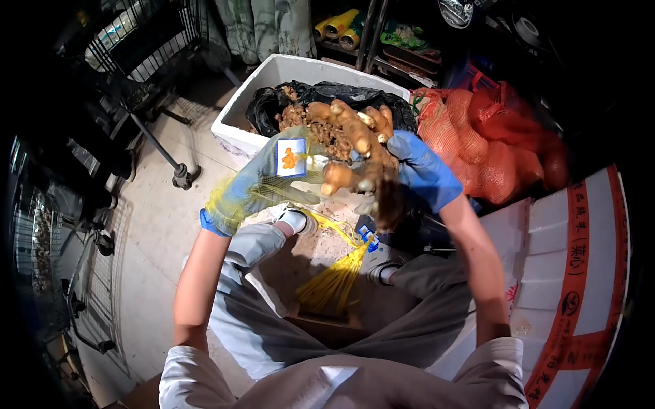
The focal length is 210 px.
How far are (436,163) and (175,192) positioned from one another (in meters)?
1.01

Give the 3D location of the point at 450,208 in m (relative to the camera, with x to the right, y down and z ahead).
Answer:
(0.180, -0.001, 0.266)

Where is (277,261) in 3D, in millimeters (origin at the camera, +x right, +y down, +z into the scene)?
(-180, 194, 753)

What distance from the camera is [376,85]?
671 mm

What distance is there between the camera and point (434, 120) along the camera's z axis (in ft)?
1.72

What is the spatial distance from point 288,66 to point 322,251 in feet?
2.55

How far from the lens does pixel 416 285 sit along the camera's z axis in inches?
21.06

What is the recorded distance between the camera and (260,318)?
0.43 m

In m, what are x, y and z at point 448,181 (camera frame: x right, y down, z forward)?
(0.168, -0.038, 0.252)

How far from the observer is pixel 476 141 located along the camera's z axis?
484mm

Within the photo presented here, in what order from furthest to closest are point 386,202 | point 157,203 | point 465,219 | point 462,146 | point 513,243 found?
1. point 157,203
2. point 462,146
3. point 513,243
4. point 465,219
5. point 386,202

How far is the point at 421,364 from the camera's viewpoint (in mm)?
357

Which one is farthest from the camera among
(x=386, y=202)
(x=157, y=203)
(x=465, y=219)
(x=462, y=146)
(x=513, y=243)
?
(x=157, y=203)

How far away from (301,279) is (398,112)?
66.9 cm

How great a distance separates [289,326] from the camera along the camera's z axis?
0.45 metres

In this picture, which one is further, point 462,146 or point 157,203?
point 157,203

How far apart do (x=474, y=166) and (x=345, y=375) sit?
25.38 inches

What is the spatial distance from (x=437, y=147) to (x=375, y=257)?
0.47 meters

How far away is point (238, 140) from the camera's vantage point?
0.59 metres

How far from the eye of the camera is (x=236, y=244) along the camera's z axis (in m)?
0.53

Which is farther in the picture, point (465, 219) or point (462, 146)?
point (462, 146)

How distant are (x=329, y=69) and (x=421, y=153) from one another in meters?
0.67
